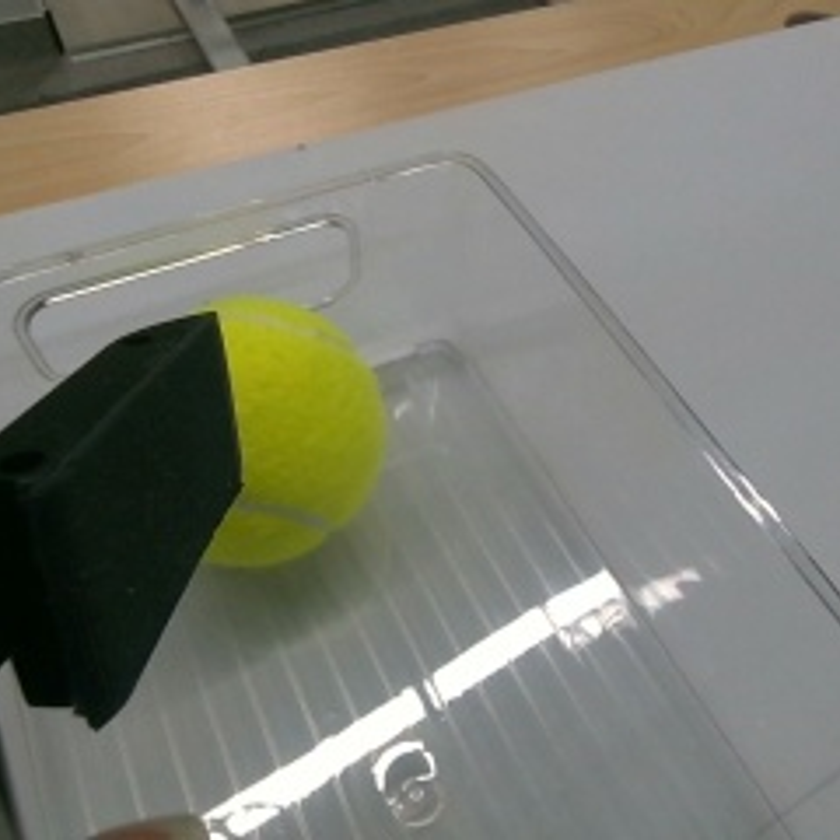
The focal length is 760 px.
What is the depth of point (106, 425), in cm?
7.2
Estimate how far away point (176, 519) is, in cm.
8.4
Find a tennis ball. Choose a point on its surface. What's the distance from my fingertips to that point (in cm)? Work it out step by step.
Where the fingertips would meet: pixel (537, 387), depth ≈ 10.8 cm
Tennis ball: pixel (306, 390), depth ≈ 16.9 cm
Forward = object depth − fingertip depth = 16.9 − 10.8 = 6.1 cm
Right of the fingertips ≈ -4.9 cm
Down from the fingertips ≈ -0.2 cm
Distance = √(forward² + right² + down²) = √(6.1² + (-4.9)² + (-0.2)²) = 7.8 cm
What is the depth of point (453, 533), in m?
0.22
